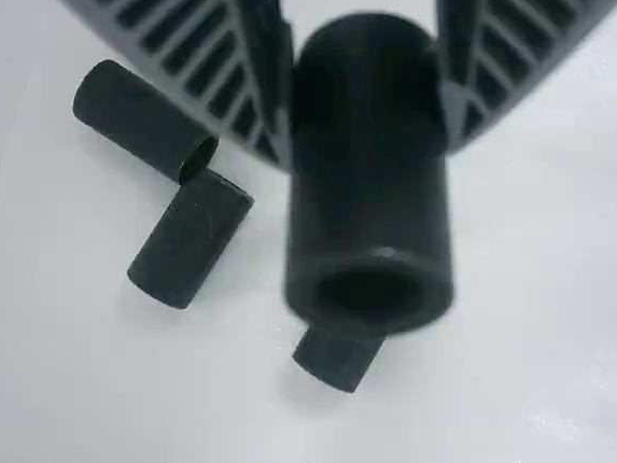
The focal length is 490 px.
distance from camera to pixel (377,2) ... 26 centimetres.
distance from camera to pixel (33,386) ... 27 centimetres.
est. distance pixel (33,386) to pixel (379,408) ... 19 centimetres.
depth to pixel (269,198) ... 26 centimetres.
camera-to-pixel (168,295) distance ... 23 centimetres.
measured depth of pixel (331,457) ... 25 centimetres.
camera range to pixel (379,408) ... 25 centimetres.
